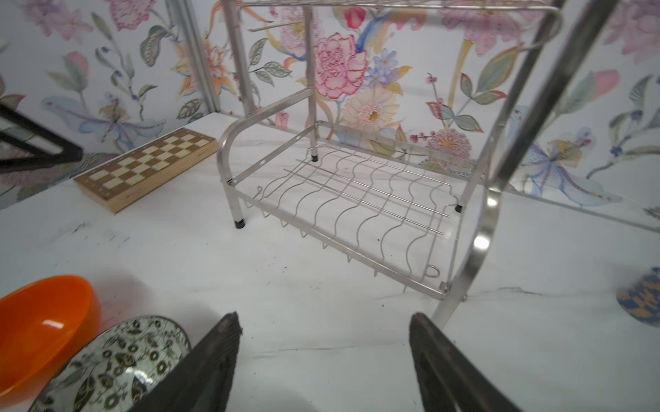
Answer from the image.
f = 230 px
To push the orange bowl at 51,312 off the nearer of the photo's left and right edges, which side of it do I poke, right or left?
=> Right
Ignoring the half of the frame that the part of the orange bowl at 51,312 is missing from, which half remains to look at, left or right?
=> Left
